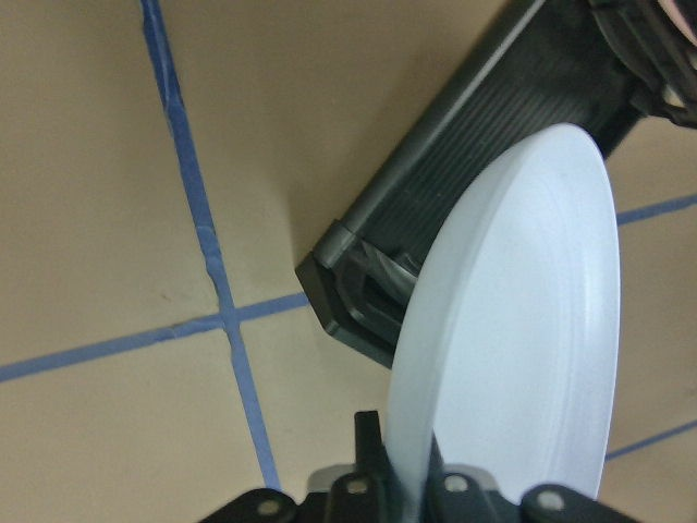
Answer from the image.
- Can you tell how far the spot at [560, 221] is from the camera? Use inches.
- 8.1 in
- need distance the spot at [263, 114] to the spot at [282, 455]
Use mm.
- 226 mm
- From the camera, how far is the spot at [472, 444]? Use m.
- 0.208 m
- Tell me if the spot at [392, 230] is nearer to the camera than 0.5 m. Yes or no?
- Yes
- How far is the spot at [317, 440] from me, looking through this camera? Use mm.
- 351 mm
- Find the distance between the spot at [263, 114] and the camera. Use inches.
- 10.2 in
